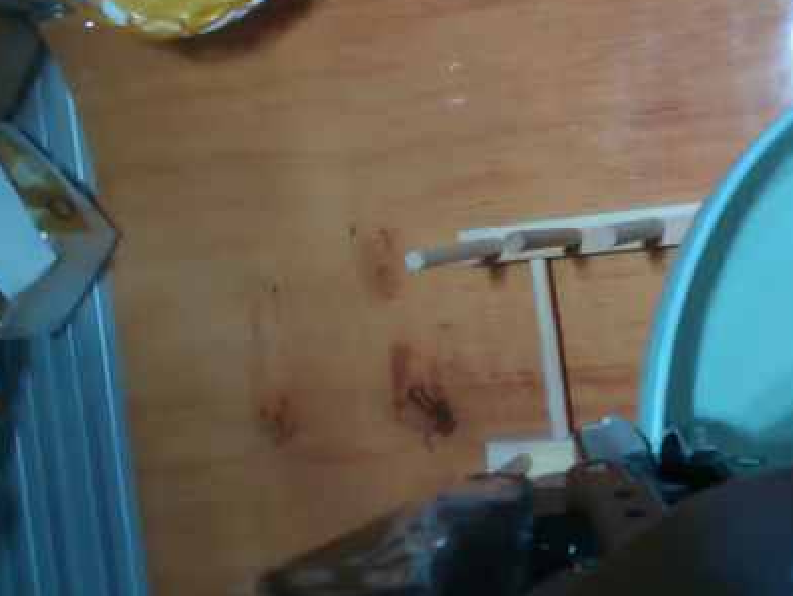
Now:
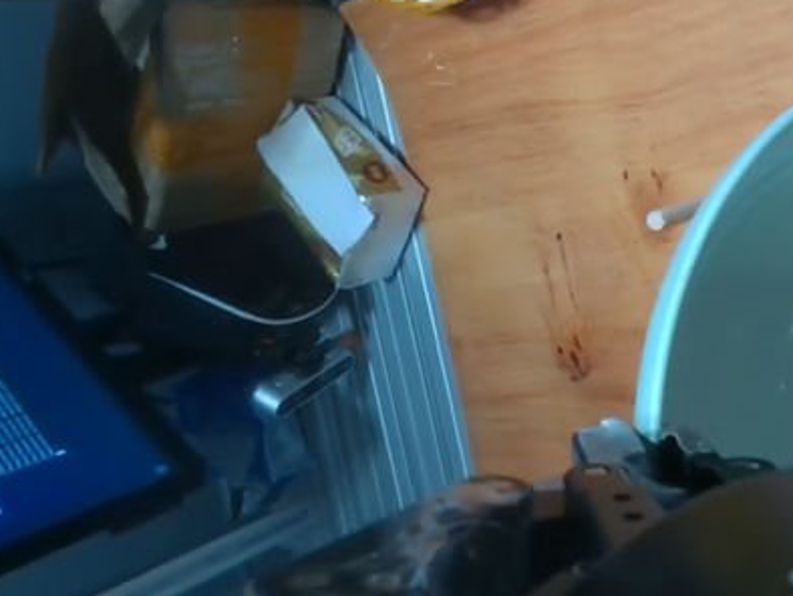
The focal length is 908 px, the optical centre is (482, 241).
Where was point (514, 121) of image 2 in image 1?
[234, 169]
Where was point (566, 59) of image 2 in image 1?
[299, 111]
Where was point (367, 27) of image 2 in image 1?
[69, 50]
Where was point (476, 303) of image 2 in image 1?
[166, 360]
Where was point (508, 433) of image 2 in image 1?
[189, 506]
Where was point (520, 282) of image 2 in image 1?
[222, 338]
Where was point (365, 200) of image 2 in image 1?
[47, 237]
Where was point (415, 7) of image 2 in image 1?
[136, 34]
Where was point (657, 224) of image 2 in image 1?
[415, 264]
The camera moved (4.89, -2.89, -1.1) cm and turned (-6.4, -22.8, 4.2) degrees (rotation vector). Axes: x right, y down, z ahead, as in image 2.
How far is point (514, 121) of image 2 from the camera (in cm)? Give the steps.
Same point in image 1: (234, 169)
Lens distortion: small
With the camera's turn undone = (234, 169) rotated by (6.4, 22.8, -4.2) degrees = (593, 73)
Shift in x = 593 - 514 = 79 px
Pixels from centre = 593 - 482 = 111 px
Depth = (focal length * move right - pixels from centre * move ahead) / shift = (908 * 4.89 - 111 * (-1.1)) / 79 = (4440.12 - (-122.1)) / 79 = 4562.22 / 79 = 57.7 cm
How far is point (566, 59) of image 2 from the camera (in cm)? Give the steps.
Same point in image 1: (299, 111)
Lens distortion: small
With the camera's turn undone = (299, 111) rotated by (6.4, 22.8, -4.2) degrees = (652, 5)
Shift in x = 652 - 566 = 86 px
Pixels from centre = 652 - 482 = 170 px
Depth = (focal length * move right - pixels from centre * move ahead) / shift = (908 * 4.89 - 170 * (-1.1)) / 86 = (4440.12 - (-187)) / 86 = 4627.12 / 86 = 53.8 cm
